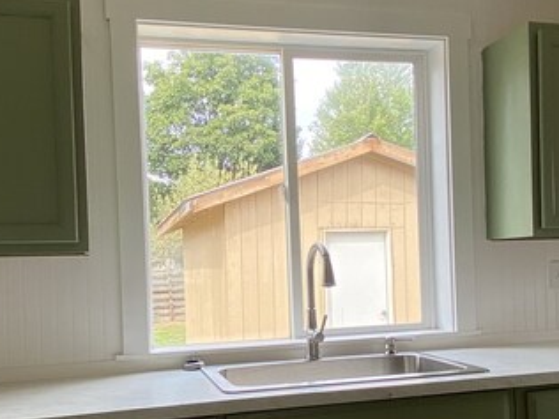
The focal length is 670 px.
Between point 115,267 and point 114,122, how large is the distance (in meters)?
0.51

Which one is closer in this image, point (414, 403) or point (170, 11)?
point (414, 403)

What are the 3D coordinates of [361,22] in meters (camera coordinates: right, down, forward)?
(0.32, -0.72, 2.71)

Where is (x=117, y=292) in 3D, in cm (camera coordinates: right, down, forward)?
(-58, 30, 238)

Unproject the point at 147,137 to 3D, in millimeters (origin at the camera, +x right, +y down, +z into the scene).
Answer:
(-488, -262, 2538)

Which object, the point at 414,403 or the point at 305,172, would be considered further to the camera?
the point at 305,172

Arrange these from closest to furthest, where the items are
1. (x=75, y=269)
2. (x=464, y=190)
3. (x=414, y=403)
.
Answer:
1. (x=414, y=403)
2. (x=75, y=269)
3. (x=464, y=190)

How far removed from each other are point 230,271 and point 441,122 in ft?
3.51

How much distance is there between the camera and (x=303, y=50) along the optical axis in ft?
9.01

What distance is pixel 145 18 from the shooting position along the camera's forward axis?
97.5 inches

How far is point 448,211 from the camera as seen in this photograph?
2.76m

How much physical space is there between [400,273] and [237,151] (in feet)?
2.75

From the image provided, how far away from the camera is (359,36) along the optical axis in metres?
2.73

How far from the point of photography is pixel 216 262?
8.47ft

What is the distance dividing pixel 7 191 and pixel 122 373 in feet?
2.45

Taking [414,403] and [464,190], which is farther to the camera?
[464,190]

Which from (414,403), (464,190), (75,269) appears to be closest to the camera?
(414,403)

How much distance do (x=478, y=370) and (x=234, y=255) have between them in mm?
1004

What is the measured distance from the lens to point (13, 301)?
228cm

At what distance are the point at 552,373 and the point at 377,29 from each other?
4.81 feet

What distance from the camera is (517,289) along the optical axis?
2814 mm

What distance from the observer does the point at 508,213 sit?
263 cm

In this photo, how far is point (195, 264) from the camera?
8.39 feet
